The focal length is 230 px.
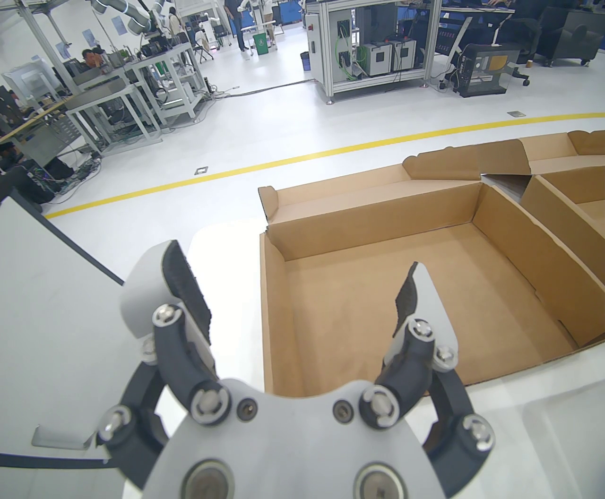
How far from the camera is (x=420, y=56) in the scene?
2.510m

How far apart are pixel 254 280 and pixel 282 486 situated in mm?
306

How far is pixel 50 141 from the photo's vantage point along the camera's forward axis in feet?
8.647

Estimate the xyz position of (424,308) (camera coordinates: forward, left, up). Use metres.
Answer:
(0.089, -0.052, -0.022)

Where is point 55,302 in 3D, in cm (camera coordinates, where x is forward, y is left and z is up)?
(38.8, 44.3, -9.2)

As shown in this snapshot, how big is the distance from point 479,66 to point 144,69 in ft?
13.486

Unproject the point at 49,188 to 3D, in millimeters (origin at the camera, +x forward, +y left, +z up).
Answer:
(2446, 2875, 758)

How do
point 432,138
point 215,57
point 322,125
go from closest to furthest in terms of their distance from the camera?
point 432,138
point 322,125
point 215,57

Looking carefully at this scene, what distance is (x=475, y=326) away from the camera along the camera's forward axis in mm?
242

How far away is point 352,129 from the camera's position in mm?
2210

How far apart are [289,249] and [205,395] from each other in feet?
0.930

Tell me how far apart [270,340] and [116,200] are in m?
2.672

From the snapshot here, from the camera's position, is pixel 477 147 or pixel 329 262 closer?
pixel 329 262

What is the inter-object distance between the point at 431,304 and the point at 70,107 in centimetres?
435.0

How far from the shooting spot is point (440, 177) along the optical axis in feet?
1.279

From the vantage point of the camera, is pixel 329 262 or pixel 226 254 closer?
pixel 329 262

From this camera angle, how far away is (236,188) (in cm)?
188.9

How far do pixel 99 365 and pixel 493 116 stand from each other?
3.099 metres

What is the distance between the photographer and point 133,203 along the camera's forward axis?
2.041 m

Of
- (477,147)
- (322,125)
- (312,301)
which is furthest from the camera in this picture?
(322,125)

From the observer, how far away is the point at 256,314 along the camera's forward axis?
30.7 centimetres

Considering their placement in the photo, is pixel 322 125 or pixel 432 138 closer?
pixel 432 138

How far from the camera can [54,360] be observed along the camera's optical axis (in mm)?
369
